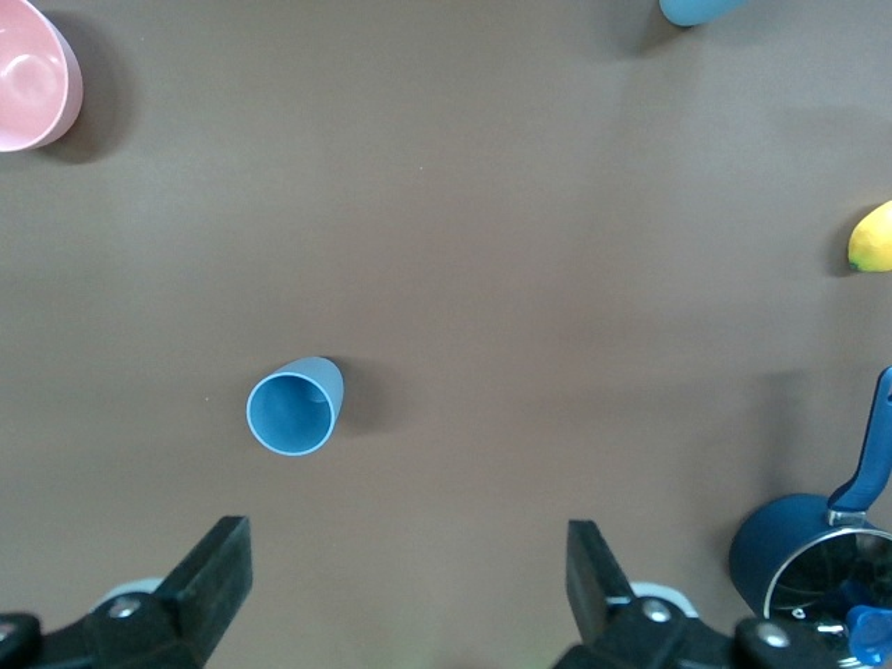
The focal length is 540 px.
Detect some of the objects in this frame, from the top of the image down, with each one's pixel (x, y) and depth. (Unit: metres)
1. pink bowl: [41, 91]; 0.509 m
2. light blue cup: [293, 410]; 0.542 m

